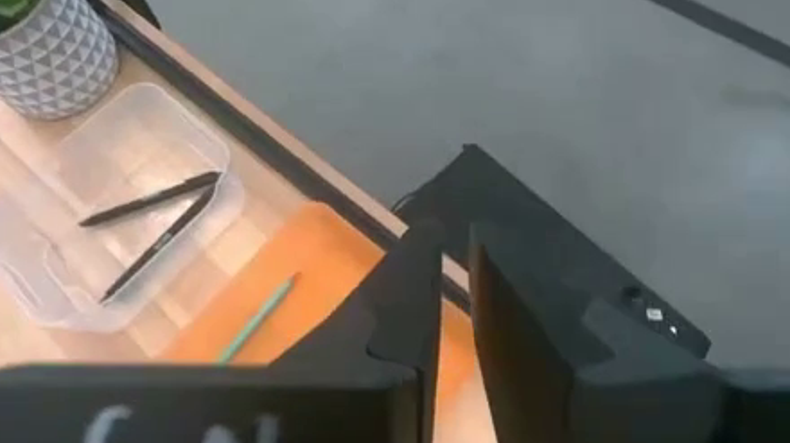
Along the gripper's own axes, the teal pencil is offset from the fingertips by 4.8 inches to the left, 9.1 inches down and 12.9 inches forward.
